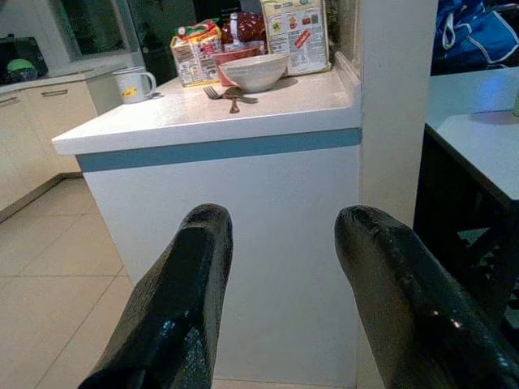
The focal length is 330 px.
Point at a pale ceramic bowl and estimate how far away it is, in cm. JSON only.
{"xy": [244, 76], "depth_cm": 67.9}
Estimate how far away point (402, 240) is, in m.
0.072
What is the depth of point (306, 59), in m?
0.794
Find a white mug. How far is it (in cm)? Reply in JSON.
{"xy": [135, 89], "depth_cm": 82.4}
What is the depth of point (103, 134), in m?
0.589
